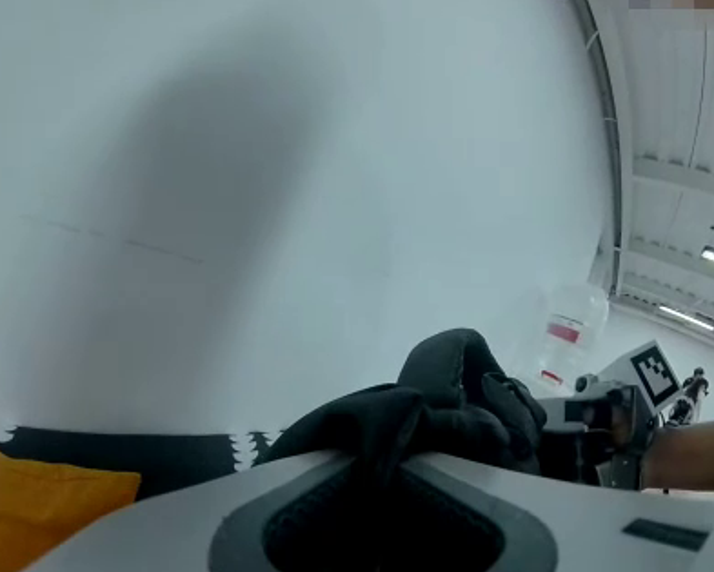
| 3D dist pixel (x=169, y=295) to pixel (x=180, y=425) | 22 centimetres |
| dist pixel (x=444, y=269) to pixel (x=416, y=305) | 12 centimetres |
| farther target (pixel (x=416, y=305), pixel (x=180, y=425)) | pixel (x=416, y=305) |
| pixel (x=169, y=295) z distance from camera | 34 centimetres |
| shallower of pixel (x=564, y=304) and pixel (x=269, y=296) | pixel (x=269, y=296) |
